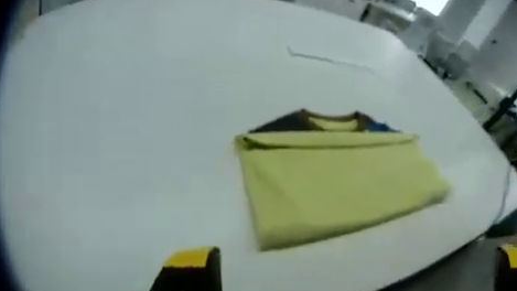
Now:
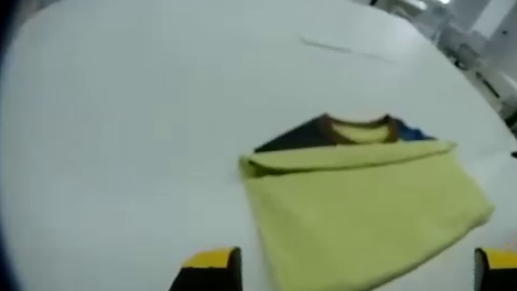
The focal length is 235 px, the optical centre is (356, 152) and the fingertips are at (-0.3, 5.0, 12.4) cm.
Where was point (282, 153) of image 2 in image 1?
[269, 134]
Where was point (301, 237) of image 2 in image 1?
[278, 191]
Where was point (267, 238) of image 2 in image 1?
[252, 192]
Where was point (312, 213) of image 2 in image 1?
[288, 176]
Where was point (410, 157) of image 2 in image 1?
[375, 143]
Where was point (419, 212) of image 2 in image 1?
[377, 183]
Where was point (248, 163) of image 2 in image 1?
[243, 139]
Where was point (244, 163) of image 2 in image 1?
[239, 139]
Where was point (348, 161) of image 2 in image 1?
[321, 142]
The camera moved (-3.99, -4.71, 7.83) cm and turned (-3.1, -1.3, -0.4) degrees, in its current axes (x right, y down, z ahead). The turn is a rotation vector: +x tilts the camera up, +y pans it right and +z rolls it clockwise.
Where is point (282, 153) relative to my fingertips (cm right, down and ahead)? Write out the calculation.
Match in image 1: (269, 134)
Lens distortion: too large to triangulate
Depth ≈ 25.9 cm
Right of the camera ≈ -8.4 cm
Down from the camera ≈ 0.2 cm
Offset = (right, down, depth) - fingertips = (-8.4, 0.2, 25.9) - (-0.3, 5.0, 12.4) = (-8.1, -4.8, 13.5) cm
Is that point where the fingertips would close? no
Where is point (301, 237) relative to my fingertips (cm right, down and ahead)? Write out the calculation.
Match in image 1: (278, 191)
Lens distortion: small
Corrected for the turn = (278, 191) rotated by (3.1, 1.3, 0.4) degrees = (284, 177)
Parallax in y = 177 - 237 = -60 px
Pixels from centre = 177 - 152 = 25 px
Depth = (focal length · move down - pixels from centre · move ahead) / parallax = (235 · (-4.71) - 25 · 7.83) / (-60) = (-1106.85 - 195.75) / (-60) = -1302.6 / (-60) = 21.7 cm
Right of the camera ≈ -5.5 cm
Down from the camera ≈ 8.5 cm
Offset = (right, down, depth) - fingertips = (-5.5, 8.5, 21.7) - (-0.3, 5.0, 12.4) = (-5.2, 3.5, 9.3) cm
Is that point where the fingertips would close? no
